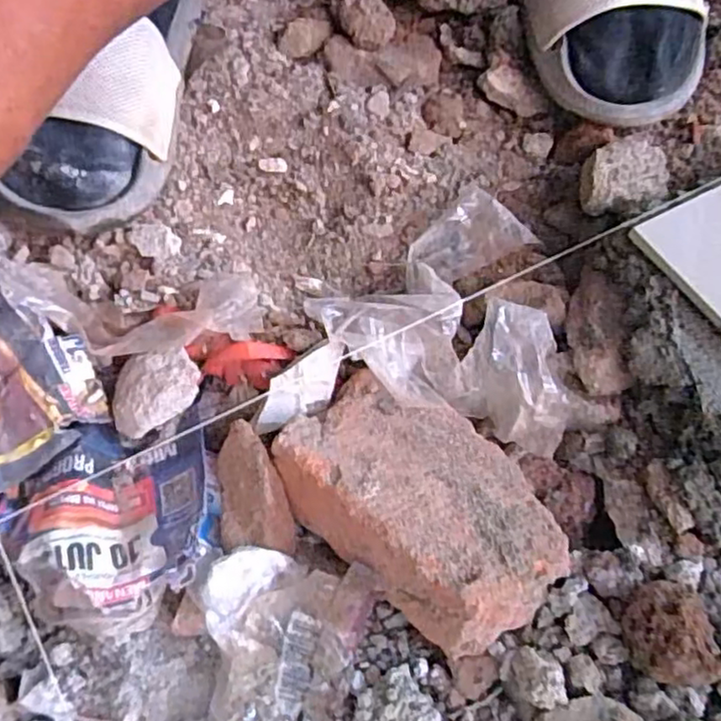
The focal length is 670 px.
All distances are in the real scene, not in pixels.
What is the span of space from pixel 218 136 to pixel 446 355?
0.217 m

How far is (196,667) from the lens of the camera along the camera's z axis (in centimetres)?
28.2

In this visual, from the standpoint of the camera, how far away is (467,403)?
0.355 meters

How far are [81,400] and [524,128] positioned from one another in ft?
1.023

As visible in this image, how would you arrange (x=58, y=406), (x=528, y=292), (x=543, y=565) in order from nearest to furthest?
(x=543, y=565)
(x=58, y=406)
(x=528, y=292)

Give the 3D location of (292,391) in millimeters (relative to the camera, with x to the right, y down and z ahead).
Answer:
(-33, 15, 323)

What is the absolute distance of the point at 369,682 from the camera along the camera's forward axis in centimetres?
28.9

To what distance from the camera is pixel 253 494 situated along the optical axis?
0.974 feet

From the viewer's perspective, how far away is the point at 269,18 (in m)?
0.481

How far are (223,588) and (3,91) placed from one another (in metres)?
0.201

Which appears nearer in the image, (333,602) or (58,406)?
(333,602)

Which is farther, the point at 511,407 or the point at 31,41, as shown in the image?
the point at 511,407

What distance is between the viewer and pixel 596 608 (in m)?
0.291

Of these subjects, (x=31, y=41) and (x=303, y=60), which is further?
(x=303, y=60)

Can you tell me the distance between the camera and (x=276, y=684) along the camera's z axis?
0.271 meters

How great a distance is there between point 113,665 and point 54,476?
86 millimetres

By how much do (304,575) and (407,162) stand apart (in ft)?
0.852

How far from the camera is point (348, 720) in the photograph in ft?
0.915

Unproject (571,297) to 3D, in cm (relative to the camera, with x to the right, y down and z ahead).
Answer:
(11.4, -3.4, 36.2)

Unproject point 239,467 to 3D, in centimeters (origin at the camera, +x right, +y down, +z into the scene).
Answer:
(-5.5, 4.8, 30.0)

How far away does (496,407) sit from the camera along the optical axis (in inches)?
13.45

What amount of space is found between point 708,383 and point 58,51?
0.953 feet

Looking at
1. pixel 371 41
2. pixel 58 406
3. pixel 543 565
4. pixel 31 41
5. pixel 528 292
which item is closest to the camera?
pixel 31 41
